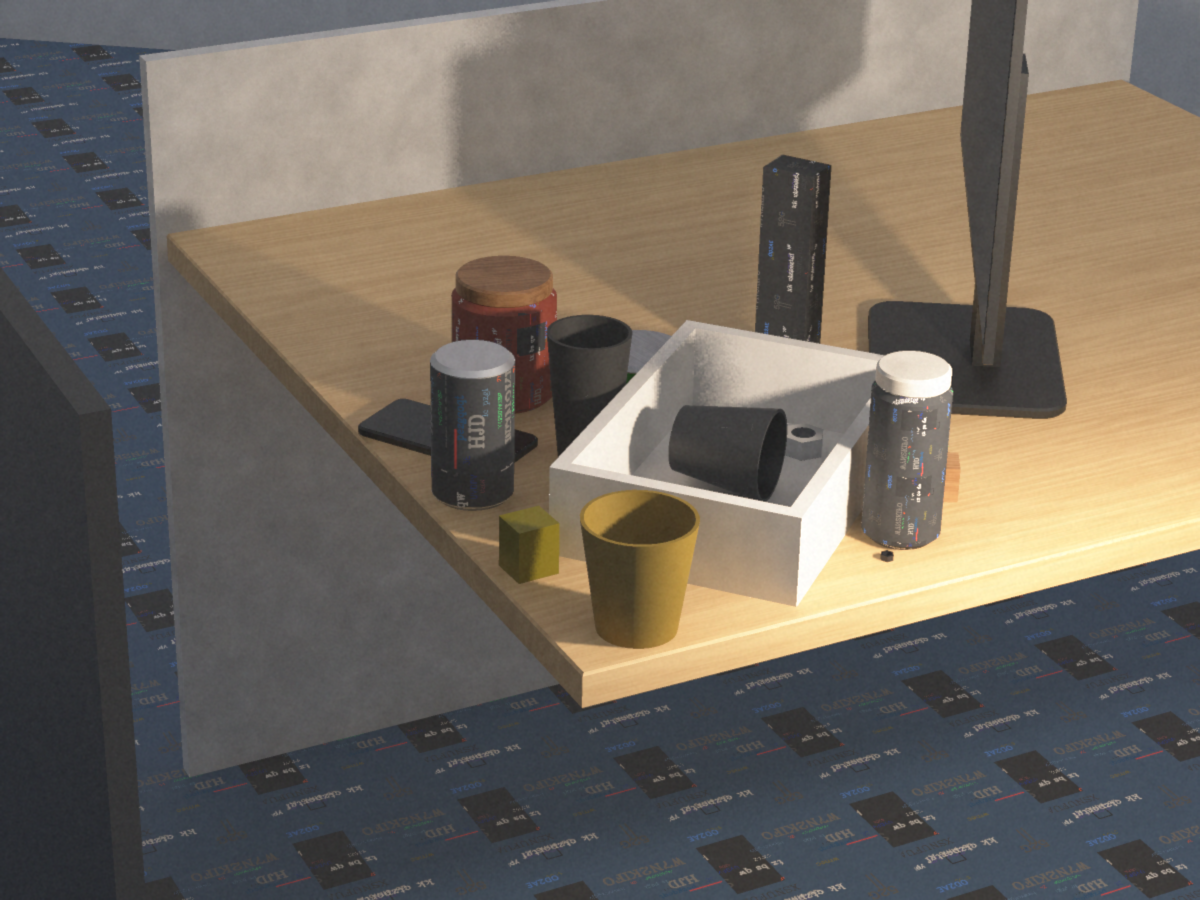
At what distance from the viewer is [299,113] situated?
2.590 meters

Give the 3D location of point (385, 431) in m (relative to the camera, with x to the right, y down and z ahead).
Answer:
(-0.178, -0.015, 2.180)

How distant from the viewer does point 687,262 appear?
253.9 cm

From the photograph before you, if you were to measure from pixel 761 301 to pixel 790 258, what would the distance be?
2.07 inches

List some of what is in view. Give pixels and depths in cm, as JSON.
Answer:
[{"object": "monitor", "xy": [987, 176], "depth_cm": 211.7}]

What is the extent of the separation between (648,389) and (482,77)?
65.2cm

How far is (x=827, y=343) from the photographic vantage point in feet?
7.796

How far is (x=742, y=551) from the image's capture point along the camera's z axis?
1.948 m

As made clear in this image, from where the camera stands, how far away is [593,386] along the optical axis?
6.900 feet

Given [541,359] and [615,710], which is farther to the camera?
[615,710]

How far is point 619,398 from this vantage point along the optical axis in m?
2.091

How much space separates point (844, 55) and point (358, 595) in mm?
792

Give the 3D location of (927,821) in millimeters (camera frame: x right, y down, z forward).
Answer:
(351, 398, 2812)

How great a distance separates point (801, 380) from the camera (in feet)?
7.216

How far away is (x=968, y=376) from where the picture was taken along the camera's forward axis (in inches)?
90.37

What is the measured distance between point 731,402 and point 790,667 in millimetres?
911

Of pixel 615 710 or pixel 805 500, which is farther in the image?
pixel 615 710

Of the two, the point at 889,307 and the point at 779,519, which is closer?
the point at 779,519
